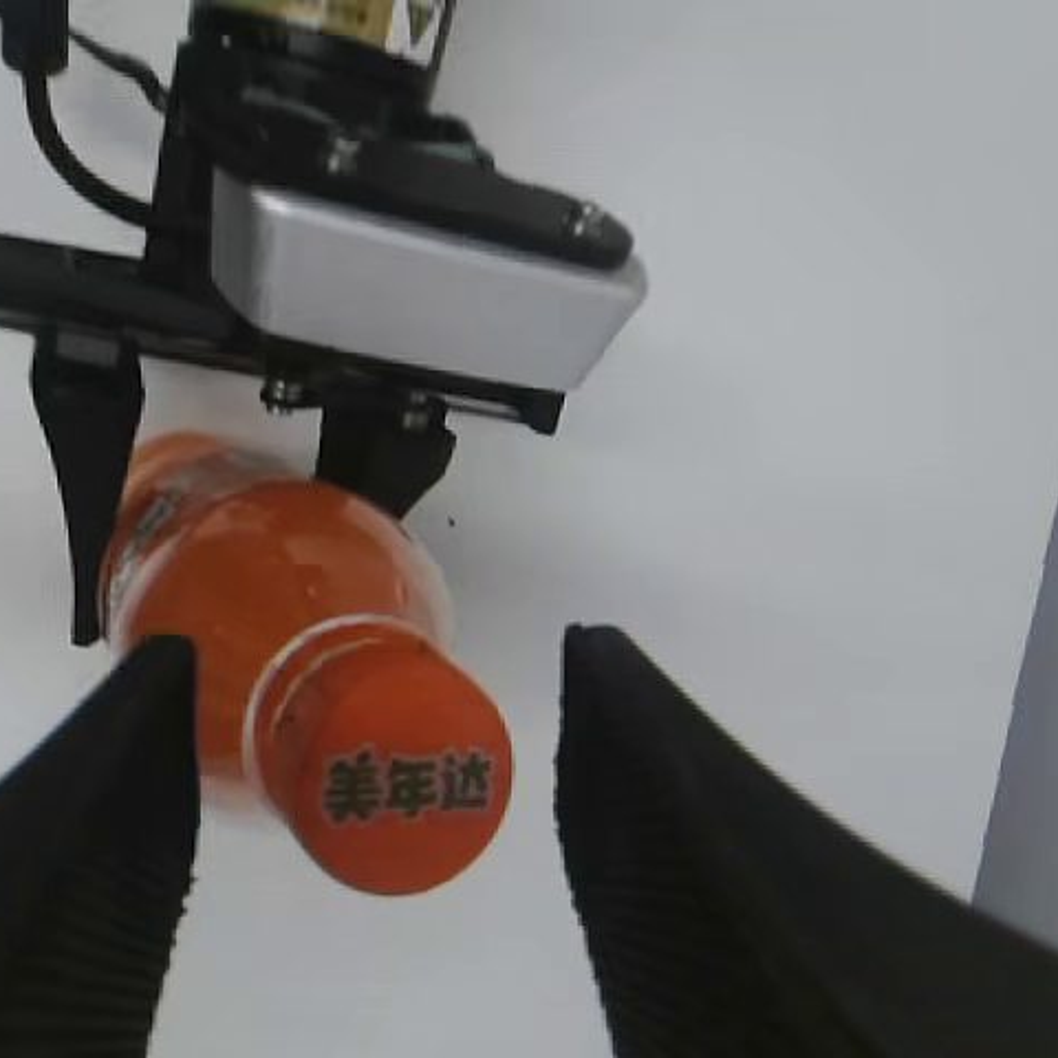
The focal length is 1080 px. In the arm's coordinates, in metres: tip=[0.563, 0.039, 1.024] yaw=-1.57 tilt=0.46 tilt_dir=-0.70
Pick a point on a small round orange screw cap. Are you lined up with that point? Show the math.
Small round orange screw cap: pixel (406, 776)
Where the gripper would land: (347, 681)
Error right in the image ≈ 0.006 m
Error up in the image ≈ -0.012 m
Image right, in the arm's axes = (cos(yaw), sin(yaw)) = (cos(-1.57), sin(-1.57)) = (0.001, -1.000)
Image up, in the arm's axes = (-sin(yaw), cos(yaw)) = (1.000, 0.001)
Move = error right * image right + error up * image up = 0.006 * (0.001, -1.000) + (-0.012) * (1.000, 0.001) = (-0.012, -0.006) m
New position = tip + move = (0.563, 0.039) + (-0.012, -0.006) = (0.551, 0.033) m
Length of the move = sqrt((-0.012)^2 + (-0.006)^2) = 0.013 m
Lined up (within 0.02 m)? 0.013 < 0.02, so yes
